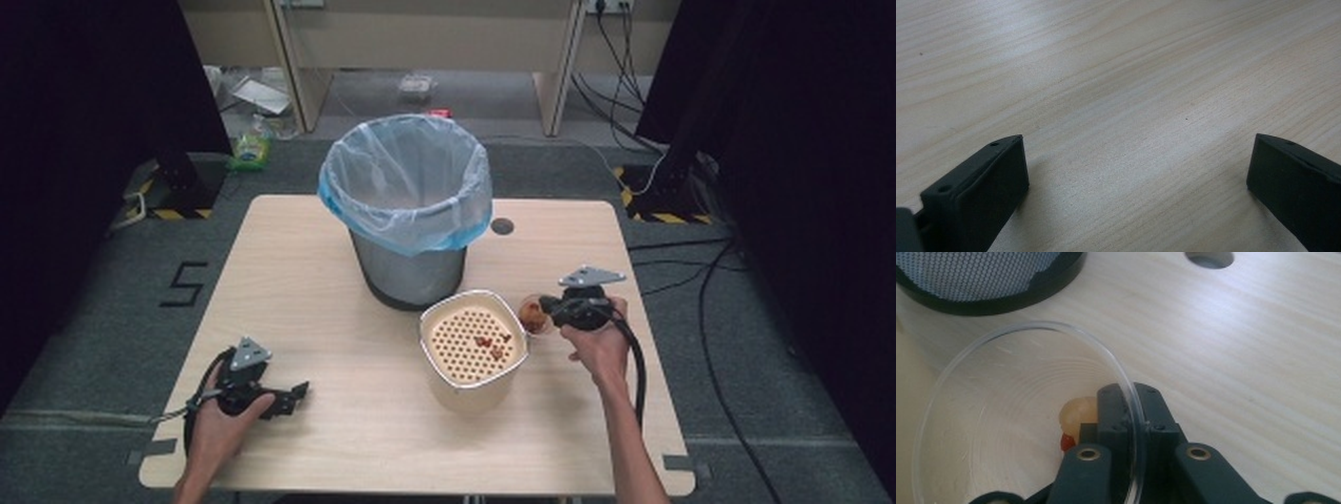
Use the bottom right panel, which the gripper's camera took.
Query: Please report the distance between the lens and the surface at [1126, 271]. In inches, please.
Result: 10.9 inches.
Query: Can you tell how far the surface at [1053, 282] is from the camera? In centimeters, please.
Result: 24.6 centimeters.
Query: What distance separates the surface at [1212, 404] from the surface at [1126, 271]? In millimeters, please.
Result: 152 millimeters.
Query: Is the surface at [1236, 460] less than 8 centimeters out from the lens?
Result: No.
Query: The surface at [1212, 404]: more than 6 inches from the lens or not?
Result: Yes.
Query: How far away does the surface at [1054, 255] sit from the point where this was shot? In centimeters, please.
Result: 23.4 centimeters.
